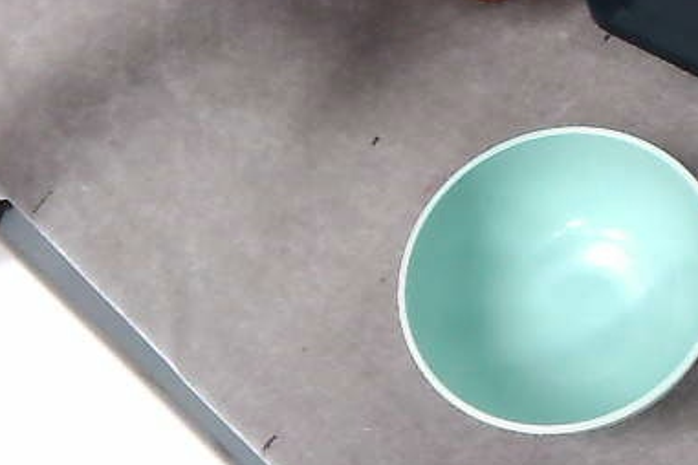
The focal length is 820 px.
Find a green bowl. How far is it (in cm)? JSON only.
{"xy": [563, 271], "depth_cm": 35.6}
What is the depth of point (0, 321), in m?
0.461
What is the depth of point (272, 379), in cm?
39.0
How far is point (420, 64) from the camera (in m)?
0.423
